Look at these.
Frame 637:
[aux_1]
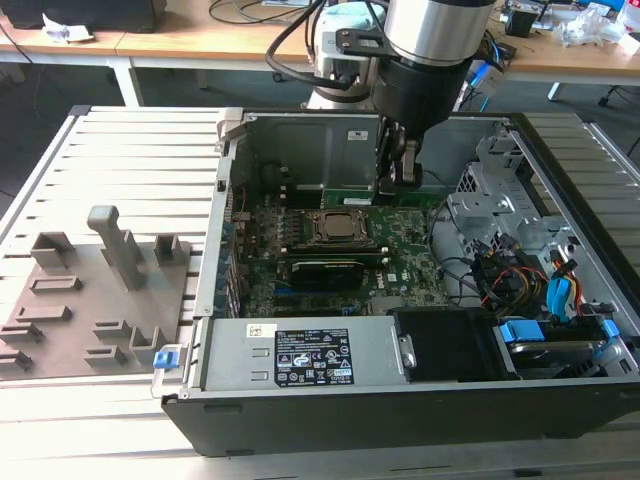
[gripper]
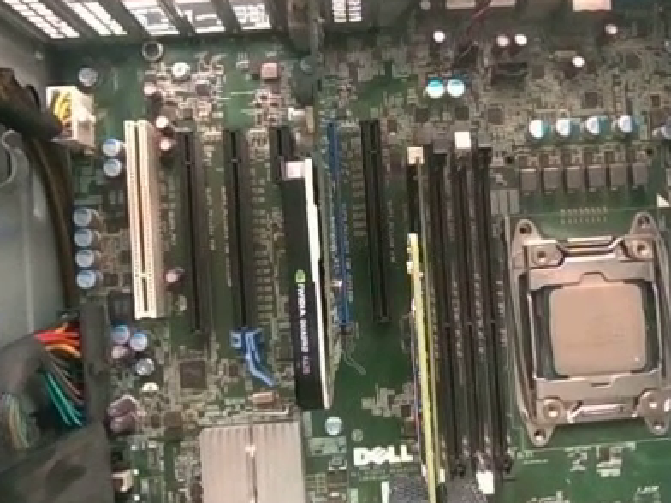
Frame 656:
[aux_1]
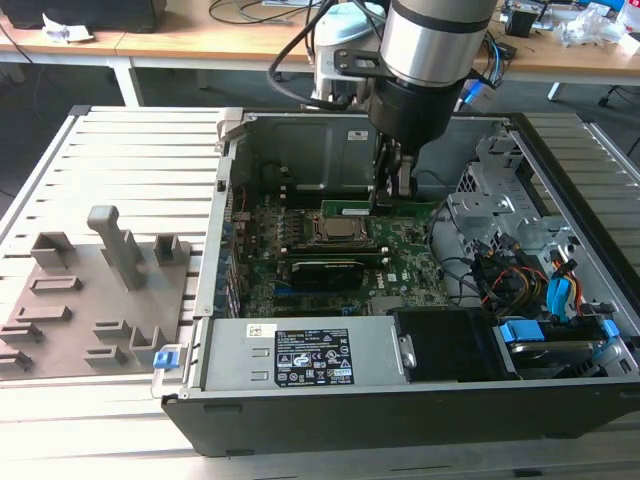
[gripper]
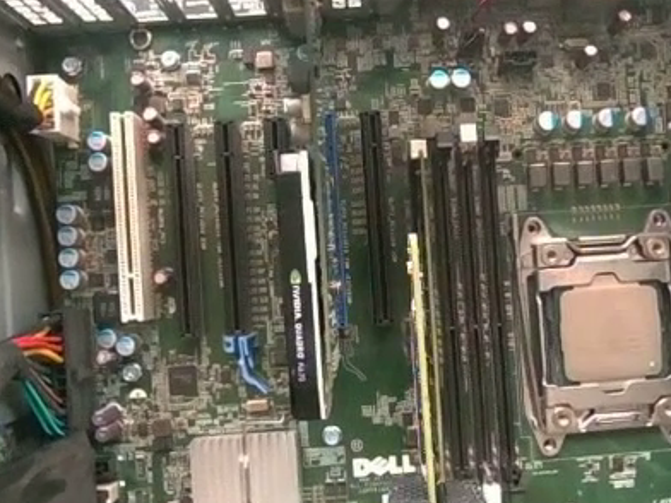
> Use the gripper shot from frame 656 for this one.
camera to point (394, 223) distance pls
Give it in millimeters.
~291 mm
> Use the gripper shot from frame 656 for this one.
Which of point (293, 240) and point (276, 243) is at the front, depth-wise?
point (293, 240)
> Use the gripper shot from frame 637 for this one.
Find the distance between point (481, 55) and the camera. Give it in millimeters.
~308 mm
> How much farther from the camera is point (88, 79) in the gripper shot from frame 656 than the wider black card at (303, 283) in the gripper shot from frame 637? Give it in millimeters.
58 mm
